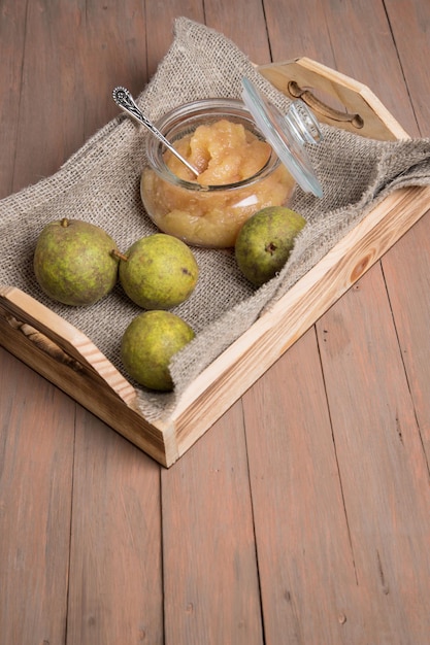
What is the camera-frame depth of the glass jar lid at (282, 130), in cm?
114.7
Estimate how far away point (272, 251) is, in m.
1.132
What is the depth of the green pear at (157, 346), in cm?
108.1
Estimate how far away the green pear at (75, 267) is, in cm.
111.5
